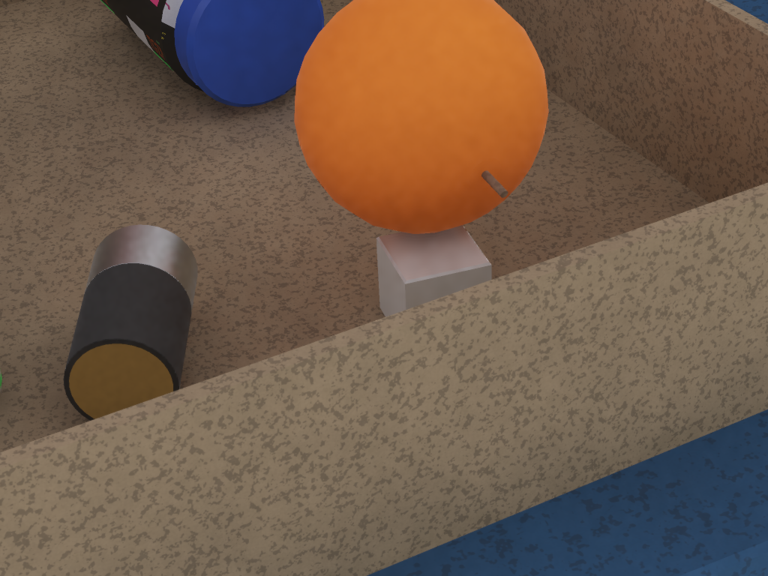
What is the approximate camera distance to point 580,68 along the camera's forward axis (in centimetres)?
63.8

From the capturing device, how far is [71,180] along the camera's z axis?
0.622 meters

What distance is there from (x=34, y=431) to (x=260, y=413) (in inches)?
4.80

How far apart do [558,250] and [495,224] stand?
1.04 inches

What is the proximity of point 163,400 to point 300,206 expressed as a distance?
0.216 metres

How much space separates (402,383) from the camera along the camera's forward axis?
422 mm

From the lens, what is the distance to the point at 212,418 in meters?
0.397

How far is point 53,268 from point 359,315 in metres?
0.108

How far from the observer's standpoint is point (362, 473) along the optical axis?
43.0cm

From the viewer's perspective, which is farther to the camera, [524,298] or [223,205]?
[223,205]

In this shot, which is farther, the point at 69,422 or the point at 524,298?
the point at 69,422

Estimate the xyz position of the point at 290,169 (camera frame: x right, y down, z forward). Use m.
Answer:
(-0.034, -0.043, 0.621)

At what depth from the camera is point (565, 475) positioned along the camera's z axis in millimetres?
469

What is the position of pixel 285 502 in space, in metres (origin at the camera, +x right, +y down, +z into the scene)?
(-0.024, 0.053, 0.422)

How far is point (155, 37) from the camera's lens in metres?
0.650

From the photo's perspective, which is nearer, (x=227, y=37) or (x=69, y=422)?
(x=69, y=422)

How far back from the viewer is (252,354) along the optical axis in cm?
52.8

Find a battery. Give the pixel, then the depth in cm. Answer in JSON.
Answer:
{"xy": [132, 322], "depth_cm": 48.8}
